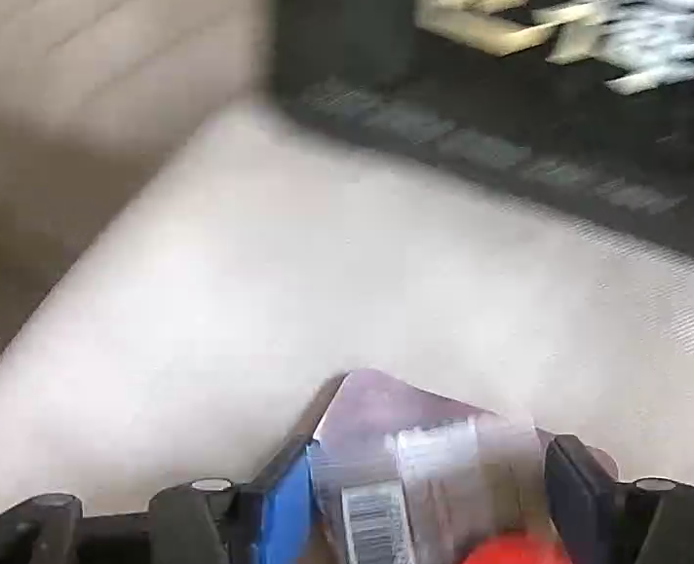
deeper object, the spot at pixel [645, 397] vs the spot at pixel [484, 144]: spot at pixel [484, 144]
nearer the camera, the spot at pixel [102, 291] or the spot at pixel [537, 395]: spot at pixel [537, 395]
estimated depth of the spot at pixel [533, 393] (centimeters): 18
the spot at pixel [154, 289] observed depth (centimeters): 21
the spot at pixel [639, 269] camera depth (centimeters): 19
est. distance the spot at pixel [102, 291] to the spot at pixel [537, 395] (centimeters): 13
